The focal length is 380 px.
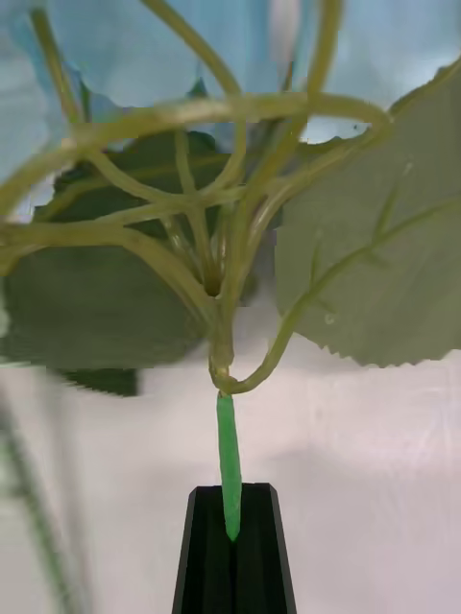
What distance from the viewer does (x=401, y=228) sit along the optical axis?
10.9cm

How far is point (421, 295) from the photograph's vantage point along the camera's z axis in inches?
4.41

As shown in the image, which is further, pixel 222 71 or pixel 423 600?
pixel 423 600

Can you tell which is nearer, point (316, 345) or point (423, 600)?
point (316, 345)

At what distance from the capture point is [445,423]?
127mm

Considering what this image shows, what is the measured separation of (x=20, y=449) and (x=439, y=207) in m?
0.164

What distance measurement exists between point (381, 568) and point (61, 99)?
0.195m

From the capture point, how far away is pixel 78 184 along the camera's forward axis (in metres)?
0.113

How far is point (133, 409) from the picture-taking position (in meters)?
0.134

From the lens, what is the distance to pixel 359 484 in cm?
13.4

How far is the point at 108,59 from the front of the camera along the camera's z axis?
4.19 inches

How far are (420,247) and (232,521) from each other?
0.090 metres

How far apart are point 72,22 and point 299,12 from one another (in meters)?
0.064

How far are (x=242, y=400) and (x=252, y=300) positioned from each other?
3.6 cm

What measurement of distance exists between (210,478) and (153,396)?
0.123ft

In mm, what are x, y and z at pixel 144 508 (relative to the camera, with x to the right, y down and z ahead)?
(-31, 76, 142)

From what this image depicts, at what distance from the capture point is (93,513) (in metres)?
0.145

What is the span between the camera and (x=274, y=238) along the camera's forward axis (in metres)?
0.113

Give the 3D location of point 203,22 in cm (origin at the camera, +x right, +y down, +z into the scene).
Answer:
(-0.6, -8.1, 10.5)

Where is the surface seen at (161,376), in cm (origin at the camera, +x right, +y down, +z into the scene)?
(-2.2, 2.4, 13.0)
